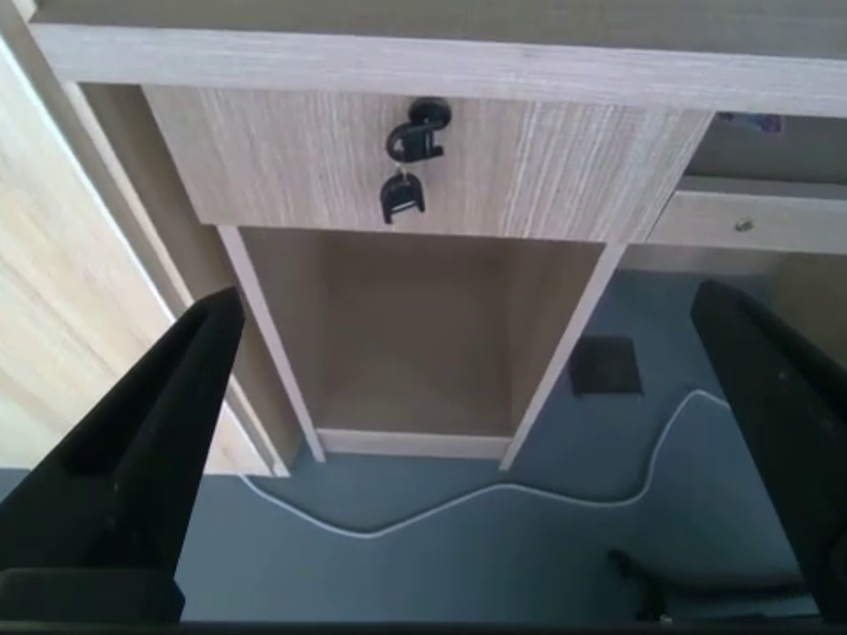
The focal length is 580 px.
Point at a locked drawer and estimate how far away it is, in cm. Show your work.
Pixel: (554, 170)
Endpoints: (174, 154), (678, 176)
Span in pixels = √((678 − 174)² + (176 − 154)²) = 504 px
True span ≈ 27.5 cm
Depth = focal length × true span / span in pixels = 580 × 27.5 / 504 = 31.6 cm
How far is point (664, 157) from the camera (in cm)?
30.3
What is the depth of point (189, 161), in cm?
31.9
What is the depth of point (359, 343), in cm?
81.1
